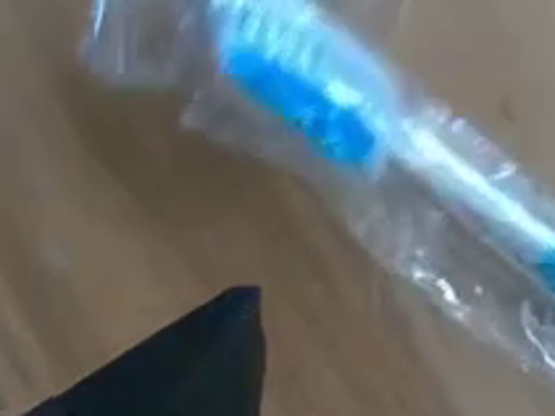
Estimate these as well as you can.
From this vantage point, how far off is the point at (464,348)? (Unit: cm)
The point at (464,348) appears at a camera distance of 14.3 centimeters.

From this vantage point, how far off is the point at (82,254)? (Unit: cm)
The point at (82,254) appears at a camera distance of 13.7 centimeters.

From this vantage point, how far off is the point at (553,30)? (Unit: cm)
The point at (553,30) appears at a camera distance of 12.9 centimeters.

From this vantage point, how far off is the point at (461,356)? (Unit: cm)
The point at (461,356) appears at a camera distance of 14.4 centimeters.

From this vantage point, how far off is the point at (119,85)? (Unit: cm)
The point at (119,85) appears at a camera distance of 13.1 centimeters.

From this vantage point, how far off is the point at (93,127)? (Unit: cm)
The point at (93,127) appears at a camera distance of 13.2 centimeters.

